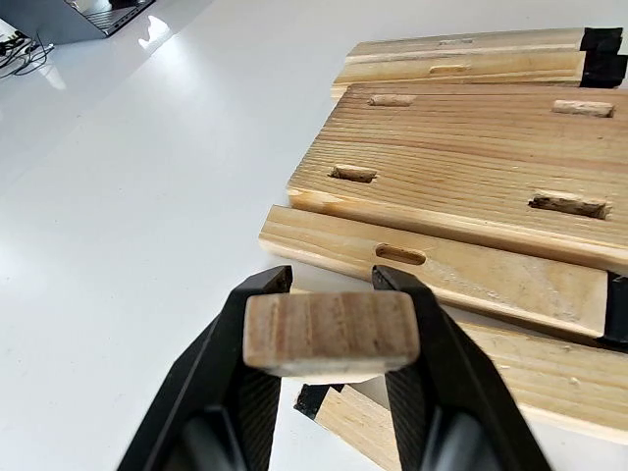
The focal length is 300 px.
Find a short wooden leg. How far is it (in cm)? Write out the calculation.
Pixel: (332, 333)
Opposite edges: (243, 339), (418, 335)
Apparent size = √((418 − 243)² + (339 − 335)²) = 175 px
Real size ≈ 3.5 cm
Depth = focal length × real size / apparent size = 300 × 3.5 / 175 = 6.0 cm
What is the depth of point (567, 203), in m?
0.168
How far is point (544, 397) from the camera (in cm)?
13.4
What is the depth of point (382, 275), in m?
0.088
